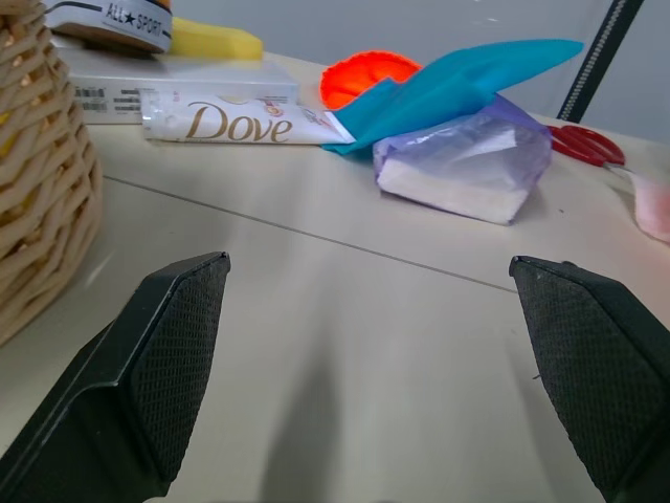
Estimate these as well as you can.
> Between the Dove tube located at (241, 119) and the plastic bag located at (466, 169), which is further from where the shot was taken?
The Dove tube is deeper.
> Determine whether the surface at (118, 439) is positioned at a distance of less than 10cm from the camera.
yep
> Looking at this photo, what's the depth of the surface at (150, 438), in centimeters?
I'd say 6.1cm.
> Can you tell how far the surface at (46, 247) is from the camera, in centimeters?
Around 14.0cm.
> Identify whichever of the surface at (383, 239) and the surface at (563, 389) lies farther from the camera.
My answer is the surface at (383, 239).
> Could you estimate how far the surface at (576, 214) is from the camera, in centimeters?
29.5cm or so.
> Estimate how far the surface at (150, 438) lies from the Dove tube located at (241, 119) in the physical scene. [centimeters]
It's about 27.5cm.
